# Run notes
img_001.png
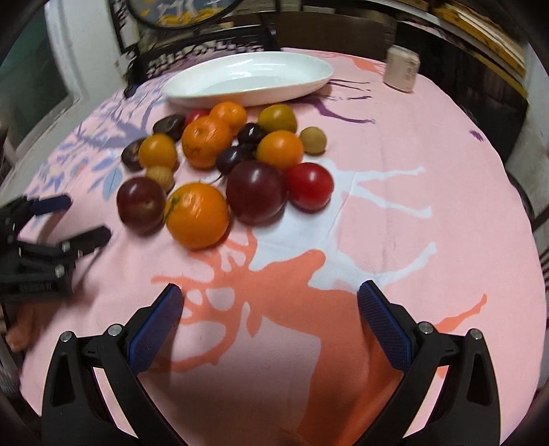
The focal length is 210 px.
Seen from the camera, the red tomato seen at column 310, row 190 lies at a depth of 127 millimeters.
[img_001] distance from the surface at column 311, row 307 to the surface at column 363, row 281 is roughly 35 millimeters
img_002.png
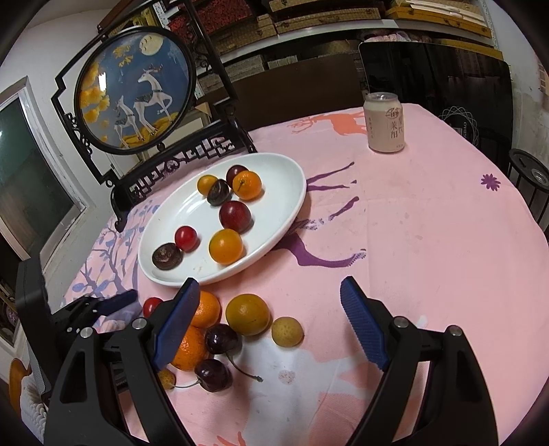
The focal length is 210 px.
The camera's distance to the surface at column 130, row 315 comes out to 222 millimeters.
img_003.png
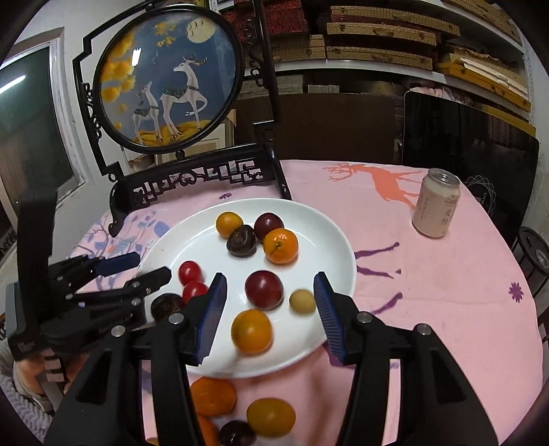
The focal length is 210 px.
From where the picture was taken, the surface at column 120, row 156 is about 1066 millimeters away.
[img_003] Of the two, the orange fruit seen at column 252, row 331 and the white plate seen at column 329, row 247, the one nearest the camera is the orange fruit.
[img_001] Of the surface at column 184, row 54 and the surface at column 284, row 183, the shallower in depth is the surface at column 284, row 183.
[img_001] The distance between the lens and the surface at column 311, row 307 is 106 millimeters.
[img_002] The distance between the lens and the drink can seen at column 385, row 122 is 253 millimeters.
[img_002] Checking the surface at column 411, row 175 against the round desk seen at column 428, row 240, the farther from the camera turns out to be the surface at column 411, row 175.
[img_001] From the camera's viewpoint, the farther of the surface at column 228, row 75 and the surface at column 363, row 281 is the surface at column 228, row 75.
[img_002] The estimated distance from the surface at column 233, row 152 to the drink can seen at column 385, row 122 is 335 millimeters.
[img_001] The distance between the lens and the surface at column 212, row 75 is 305 millimeters.
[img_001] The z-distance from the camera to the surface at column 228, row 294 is 113 millimeters.
